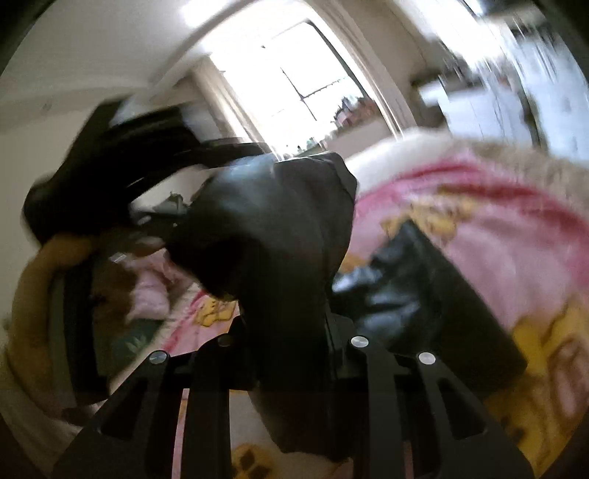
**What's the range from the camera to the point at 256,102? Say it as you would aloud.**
Three hundred centimetres.

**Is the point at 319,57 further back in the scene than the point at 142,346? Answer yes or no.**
Yes.

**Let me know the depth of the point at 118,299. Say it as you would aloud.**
Ten centimetres.

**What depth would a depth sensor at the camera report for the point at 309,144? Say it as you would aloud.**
Two hundred seventy-three centimetres.

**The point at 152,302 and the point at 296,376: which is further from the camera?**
The point at 152,302.

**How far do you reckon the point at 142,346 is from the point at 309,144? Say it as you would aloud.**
Two hundred seventy-seven centimetres.

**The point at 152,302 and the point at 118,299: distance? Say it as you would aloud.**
Eighty-two centimetres.

